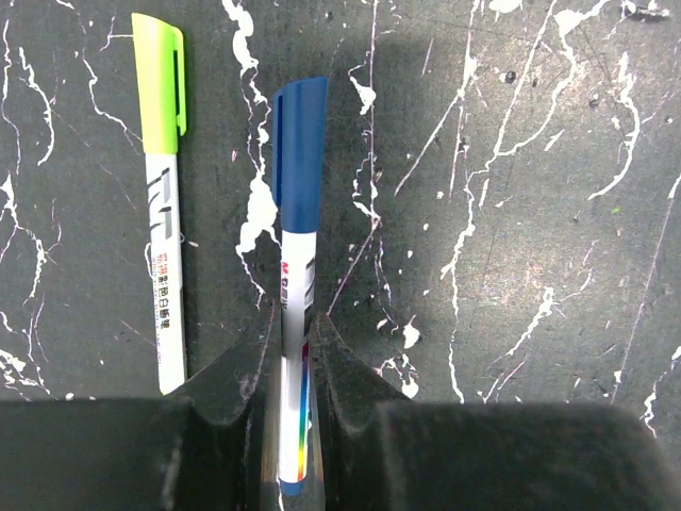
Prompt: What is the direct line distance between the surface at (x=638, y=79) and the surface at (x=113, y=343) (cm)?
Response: 20.2cm

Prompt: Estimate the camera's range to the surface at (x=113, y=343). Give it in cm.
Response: 18.4cm from the camera.

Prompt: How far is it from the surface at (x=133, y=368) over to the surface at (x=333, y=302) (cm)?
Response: roughly 9.3cm

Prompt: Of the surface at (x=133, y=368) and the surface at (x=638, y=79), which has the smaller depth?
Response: Pretty sure it's the surface at (x=638, y=79).

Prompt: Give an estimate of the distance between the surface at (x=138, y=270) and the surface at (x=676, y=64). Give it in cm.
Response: roughly 18.2cm

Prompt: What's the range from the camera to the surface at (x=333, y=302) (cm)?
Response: 16.5cm or so.

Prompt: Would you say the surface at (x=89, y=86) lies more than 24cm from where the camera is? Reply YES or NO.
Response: NO

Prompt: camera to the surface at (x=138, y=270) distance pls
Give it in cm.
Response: 17.2cm from the camera.

